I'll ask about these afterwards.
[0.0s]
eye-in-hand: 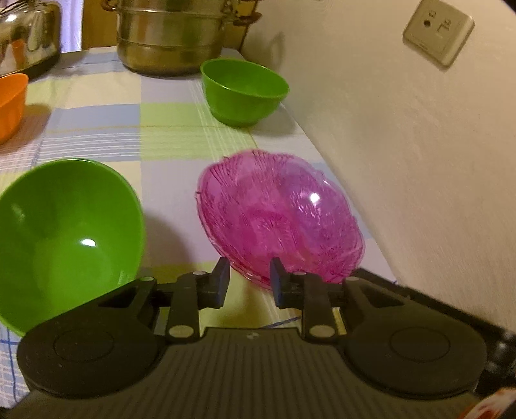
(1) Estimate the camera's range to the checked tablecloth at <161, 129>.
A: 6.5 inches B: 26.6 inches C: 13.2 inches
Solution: C
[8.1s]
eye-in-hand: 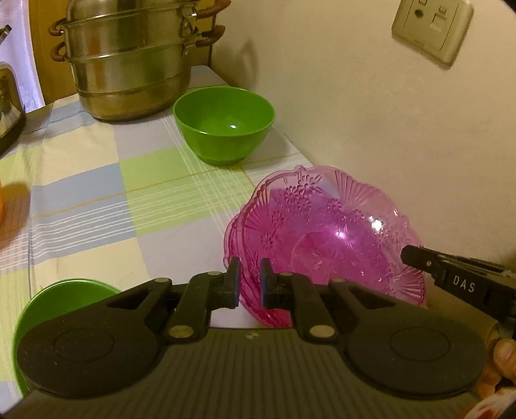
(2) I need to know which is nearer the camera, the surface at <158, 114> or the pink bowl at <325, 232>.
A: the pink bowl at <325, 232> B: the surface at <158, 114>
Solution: A
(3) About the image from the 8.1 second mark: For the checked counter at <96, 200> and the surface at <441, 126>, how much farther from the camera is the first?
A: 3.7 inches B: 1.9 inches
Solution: A
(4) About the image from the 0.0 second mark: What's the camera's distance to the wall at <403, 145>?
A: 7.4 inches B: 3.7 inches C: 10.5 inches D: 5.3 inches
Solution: C
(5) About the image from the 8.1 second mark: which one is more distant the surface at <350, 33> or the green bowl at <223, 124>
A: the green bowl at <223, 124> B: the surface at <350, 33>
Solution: A
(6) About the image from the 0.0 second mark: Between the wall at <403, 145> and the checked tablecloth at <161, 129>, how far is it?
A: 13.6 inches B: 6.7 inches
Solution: A
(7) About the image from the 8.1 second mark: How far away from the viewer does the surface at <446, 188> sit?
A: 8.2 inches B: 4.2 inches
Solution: A
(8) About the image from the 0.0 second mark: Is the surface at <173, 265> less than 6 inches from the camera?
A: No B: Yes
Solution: A
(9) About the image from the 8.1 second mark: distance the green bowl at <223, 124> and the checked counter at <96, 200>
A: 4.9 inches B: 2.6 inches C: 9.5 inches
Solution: C
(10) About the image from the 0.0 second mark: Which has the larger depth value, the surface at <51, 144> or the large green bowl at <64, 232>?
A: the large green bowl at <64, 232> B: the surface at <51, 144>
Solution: B
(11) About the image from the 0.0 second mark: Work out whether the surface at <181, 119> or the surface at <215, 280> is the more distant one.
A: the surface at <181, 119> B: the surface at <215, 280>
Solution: A
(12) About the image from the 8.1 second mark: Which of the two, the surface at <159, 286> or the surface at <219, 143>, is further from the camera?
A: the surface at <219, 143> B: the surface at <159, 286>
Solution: A
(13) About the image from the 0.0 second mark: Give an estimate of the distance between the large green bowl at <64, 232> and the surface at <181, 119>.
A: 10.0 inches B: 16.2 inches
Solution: A
